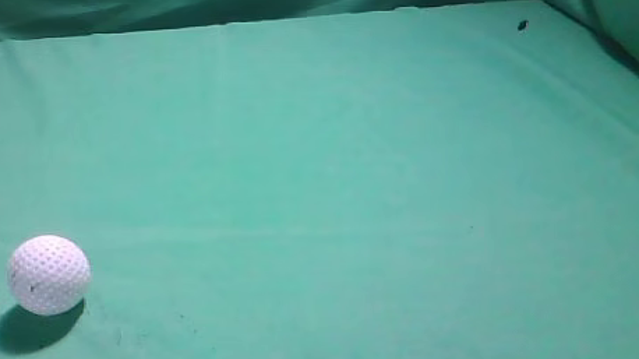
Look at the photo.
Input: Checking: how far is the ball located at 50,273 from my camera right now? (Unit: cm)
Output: Close to 32.2 centimetres.
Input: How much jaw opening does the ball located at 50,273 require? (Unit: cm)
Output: That'd be about 3.9 centimetres.
